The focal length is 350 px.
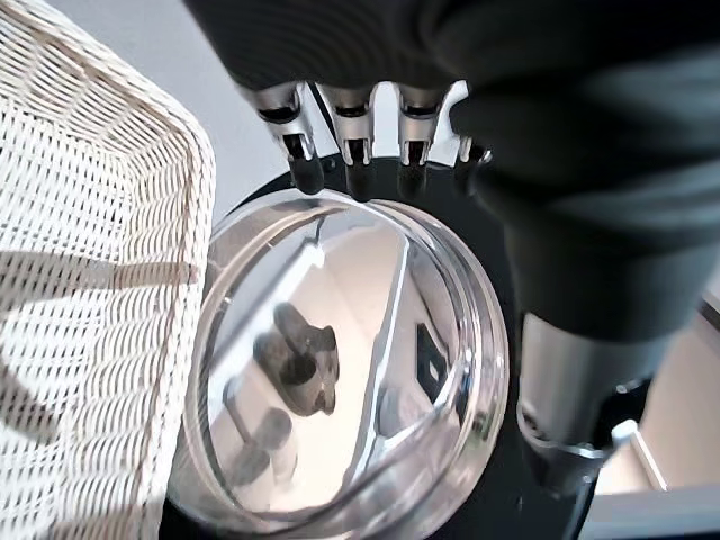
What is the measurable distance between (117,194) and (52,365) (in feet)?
0.479

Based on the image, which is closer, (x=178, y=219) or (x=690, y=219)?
(x=690, y=219)

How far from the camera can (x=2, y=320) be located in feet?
0.756

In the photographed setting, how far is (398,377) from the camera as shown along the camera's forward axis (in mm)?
247

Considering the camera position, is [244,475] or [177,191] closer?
[244,475]

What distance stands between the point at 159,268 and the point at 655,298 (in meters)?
0.303

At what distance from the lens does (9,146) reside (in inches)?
9.65

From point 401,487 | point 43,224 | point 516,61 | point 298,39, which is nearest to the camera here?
point 516,61

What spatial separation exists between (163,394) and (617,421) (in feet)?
0.820

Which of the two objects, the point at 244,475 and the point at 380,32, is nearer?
the point at 380,32

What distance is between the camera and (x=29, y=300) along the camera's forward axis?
0.798 ft

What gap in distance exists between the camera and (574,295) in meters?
0.061

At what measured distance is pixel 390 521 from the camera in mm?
205

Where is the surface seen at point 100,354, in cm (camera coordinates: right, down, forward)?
(-20.1, 4.9, 26.5)

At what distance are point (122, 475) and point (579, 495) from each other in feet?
0.874

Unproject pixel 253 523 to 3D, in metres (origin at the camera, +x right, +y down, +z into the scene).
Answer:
(-0.072, 0.147, 0.223)

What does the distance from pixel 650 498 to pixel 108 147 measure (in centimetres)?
50.6

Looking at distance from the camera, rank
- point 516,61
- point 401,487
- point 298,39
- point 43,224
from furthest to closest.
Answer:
point 43,224
point 401,487
point 298,39
point 516,61

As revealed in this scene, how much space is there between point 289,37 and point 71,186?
300mm

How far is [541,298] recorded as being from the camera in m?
0.066

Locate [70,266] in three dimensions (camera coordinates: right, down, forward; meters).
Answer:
(-0.225, -0.018, 0.266)

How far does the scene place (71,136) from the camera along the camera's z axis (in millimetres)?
279

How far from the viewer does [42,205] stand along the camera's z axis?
10.12 inches
